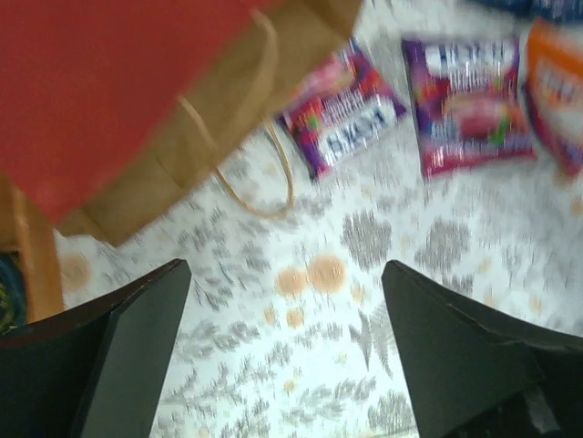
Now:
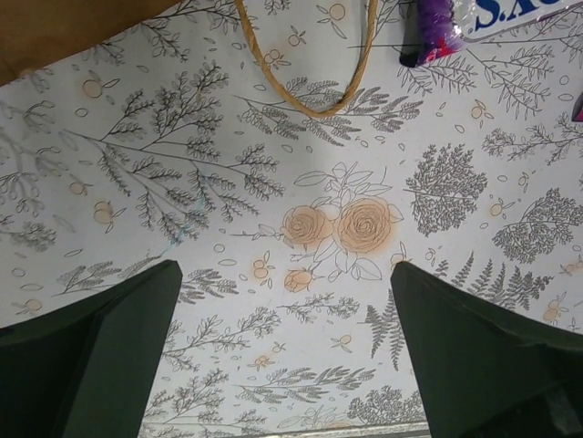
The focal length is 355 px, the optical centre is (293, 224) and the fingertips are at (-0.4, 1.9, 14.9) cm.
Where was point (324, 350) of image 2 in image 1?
[330, 368]
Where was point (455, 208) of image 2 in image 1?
[379, 247]
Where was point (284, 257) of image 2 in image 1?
[282, 304]
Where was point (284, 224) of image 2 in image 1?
[276, 284]
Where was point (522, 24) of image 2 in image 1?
[361, 151]
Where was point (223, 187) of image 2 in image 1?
[236, 270]
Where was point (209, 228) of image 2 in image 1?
[233, 296]
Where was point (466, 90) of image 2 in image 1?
[354, 185]
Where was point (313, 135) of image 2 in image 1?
[278, 229]
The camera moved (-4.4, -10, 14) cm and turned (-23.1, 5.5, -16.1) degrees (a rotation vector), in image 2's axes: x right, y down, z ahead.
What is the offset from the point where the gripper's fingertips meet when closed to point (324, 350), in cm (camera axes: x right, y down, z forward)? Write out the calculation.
In image 1: (330, 368)
Lens distortion: small
Without the rotation = (330, 368) rotated by (23.1, -5.5, 16.1) degrees = (275, 219)
Shift in y = 219 - 350 = -131 px
Pixels from centre = 219 - 224 = -5 px
Depth = (focal length · move down - pixels from centre · move ahead) / shift = (355 · (-10) - (-5) · 14) / (-131) = (-3550 - (-70)) / (-131) = -3480 / (-131) = 26.6 cm
Right of the camera = (x - centre x) · depth / focal length = (324 - 293) · 26.6 / 355 = 2.3 cm
Down from the camera = (y - centre y) · depth / focal length = (350 - 224) · 26.6 / 355 = 9.4 cm
From the fingertips = (right, down, depth) - fingertips = (2.3, 9.4, 26.6) - (-0.4, 1.9, 14.9) = (2.7, 7.5, 11.7) cm
Between the fingers? no
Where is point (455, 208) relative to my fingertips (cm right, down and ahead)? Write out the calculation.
In image 1: (379, 247)
Lens distortion: small
Without the rotation = (379, 247) rotated by (23.1, -5.5, 16.1) degrees = (357, 121)
Shift in x = 357 - 455 = -98 px
Pixels from centre = 357 - 293 = 64 px
Depth = (focal length · move right - pixels from centre · move ahead) / shift = (355 · (-4.4) - 64 · 14) / (-98) = (-1562 - 896) / (-98) = -2458 / (-98) = 25.1 cm
Right of the camera = (x - centre x) · depth / focal length = (455 - 293) · 25.1 / 355 = 11.5 cm
Down from the camera = (y - centre y) · depth / focal length = (208 - 224) · 25.1 / 355 = -1.1 cm
From the fingertips = (right, down, depth) - fingertips = (11.5, -1.1, 25.1) - (-0.4, 1.9, 14.9) = (11.9, -3.0, 10.2) cm
Between the fingers? no
